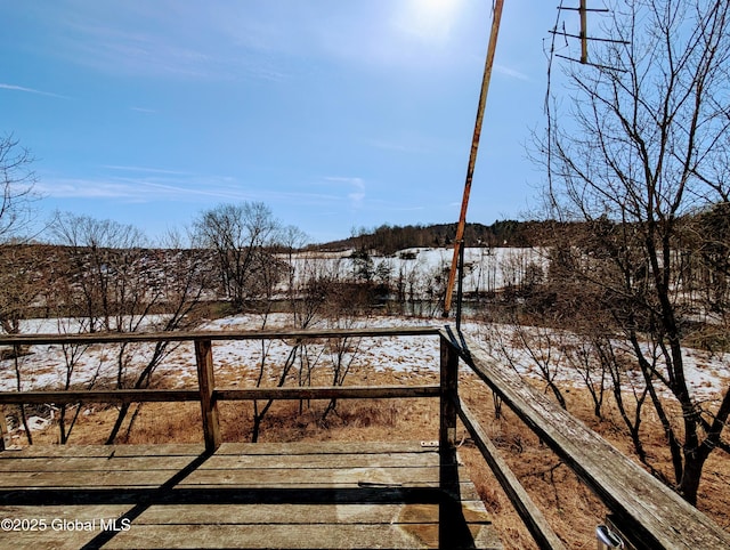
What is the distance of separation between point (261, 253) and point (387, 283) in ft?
37.2

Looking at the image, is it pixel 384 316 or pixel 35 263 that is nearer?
pixel 35 263

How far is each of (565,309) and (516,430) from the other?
3.36 meters

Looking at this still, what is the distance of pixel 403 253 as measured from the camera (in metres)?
37.4

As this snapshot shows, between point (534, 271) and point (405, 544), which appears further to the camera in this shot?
point (534, 271)

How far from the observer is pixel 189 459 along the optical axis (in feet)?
8.46

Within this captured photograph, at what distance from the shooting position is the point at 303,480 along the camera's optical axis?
2291 millimetres

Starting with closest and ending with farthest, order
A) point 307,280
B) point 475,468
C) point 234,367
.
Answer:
point 475,468 < point 234,367 < point 307,280

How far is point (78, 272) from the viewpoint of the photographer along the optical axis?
27.5 feet

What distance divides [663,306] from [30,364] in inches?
604

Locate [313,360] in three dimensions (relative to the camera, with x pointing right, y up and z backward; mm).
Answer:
(-1974, -3232, -13367)

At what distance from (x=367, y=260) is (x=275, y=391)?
28.8 m

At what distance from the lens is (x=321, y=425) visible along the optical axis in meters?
8.88

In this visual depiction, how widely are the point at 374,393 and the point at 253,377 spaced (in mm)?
10006

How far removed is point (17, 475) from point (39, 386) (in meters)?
8.84

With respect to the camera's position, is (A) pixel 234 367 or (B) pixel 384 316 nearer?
(A) pixel 234 367

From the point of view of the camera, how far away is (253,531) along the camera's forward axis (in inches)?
73.8

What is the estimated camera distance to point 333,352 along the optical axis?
11047mm

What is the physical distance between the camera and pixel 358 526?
189 cm

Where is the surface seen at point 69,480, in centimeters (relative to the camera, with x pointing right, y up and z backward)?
(-199, -139, -237)

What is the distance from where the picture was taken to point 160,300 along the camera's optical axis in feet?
28.3

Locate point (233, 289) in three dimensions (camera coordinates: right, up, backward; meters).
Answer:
(-6.24, -0.67, -16.64)

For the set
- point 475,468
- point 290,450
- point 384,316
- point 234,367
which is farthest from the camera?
point 384,316
